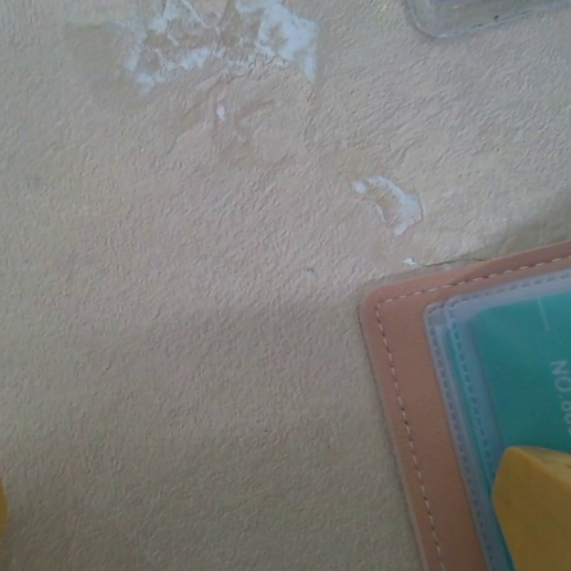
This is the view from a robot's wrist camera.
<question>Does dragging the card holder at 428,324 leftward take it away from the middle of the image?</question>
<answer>No</answer>
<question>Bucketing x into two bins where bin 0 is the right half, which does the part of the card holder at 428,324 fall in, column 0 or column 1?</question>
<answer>Column 0</answer>
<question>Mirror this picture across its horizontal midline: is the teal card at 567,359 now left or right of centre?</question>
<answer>Right</answer>
